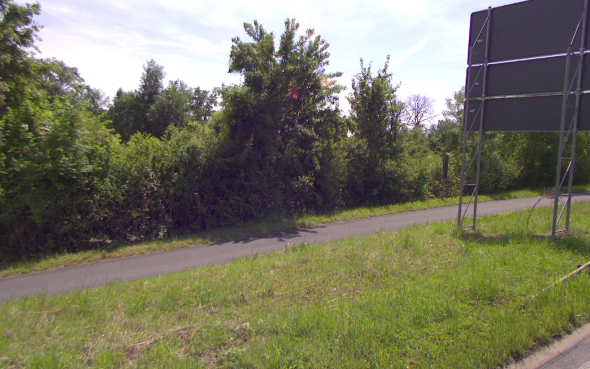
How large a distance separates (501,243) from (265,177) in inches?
281

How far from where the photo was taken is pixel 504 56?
10.6 metres

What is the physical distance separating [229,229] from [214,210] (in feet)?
3.04

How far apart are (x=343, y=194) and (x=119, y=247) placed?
8703 mm

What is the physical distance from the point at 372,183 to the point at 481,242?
33.0ft

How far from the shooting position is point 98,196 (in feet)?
36.8

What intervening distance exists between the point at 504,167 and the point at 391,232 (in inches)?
578

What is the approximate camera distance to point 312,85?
14.9 meters

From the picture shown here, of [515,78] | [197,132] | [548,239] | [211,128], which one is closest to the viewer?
[548,239]

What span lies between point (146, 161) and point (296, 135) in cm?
596

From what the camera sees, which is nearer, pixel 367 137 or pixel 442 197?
pixel 367 137

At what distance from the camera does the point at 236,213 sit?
13400 mm

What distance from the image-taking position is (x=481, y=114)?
10.9 metres

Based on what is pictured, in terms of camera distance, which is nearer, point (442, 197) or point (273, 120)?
point (273, 120)

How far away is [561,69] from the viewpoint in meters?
9.65

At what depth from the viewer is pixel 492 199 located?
753 inches

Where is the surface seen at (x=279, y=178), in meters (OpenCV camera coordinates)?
(-0.50, -0.18, 14.56)

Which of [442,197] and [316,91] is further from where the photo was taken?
[442,197]

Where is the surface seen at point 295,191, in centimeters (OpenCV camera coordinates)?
(0, 22, 1493)

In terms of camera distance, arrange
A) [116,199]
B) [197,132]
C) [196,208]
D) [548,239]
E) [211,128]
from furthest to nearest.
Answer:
[211,128]
[197,132]
[196,208]
[116,199]
[548,239]

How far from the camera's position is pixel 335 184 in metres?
16.7

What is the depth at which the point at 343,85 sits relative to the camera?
15373 mm

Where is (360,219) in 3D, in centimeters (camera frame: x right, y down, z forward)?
(207, 108, 1436)
